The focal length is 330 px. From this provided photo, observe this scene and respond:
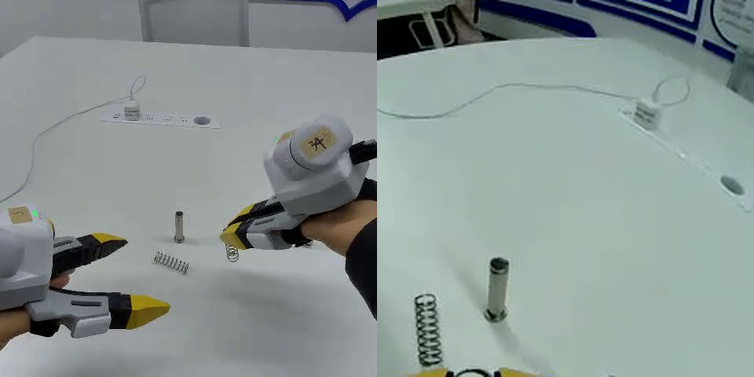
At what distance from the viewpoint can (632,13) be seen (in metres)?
2.334

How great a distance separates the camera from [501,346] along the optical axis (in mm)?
203

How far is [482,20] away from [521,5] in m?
0.955

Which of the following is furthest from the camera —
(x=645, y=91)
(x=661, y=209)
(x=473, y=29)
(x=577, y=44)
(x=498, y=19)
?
(x=498, y=19)

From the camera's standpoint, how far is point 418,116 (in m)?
0.430

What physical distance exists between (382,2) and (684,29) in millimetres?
2089

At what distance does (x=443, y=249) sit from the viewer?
0.257 meters

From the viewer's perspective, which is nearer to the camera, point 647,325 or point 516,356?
point 516,356

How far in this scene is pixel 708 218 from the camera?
36.6 centimetres

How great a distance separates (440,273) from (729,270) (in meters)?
0.281

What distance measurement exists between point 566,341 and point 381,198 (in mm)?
224

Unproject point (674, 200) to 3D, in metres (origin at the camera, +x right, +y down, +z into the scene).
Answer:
(0.132, 0.013, 0.379)

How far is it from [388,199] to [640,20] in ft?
8.342

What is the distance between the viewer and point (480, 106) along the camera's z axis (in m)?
0.480

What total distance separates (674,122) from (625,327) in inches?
16.83

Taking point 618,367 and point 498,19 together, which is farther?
point 498,19

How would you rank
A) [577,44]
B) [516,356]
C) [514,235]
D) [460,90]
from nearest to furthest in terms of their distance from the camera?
1. [516,356]
2. [514,235]
3. [460,90]
4. [577,44]

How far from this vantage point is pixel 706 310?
0.858 ft

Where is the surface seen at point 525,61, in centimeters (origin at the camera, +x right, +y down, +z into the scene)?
(-7.8, -28.3, 69.7)

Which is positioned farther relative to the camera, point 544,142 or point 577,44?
point 577,44

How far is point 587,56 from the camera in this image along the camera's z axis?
81.4cm

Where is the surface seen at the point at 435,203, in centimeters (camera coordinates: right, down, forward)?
(-12.4, 1.4, 29.8)

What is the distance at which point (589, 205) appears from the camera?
33.9 centimetres
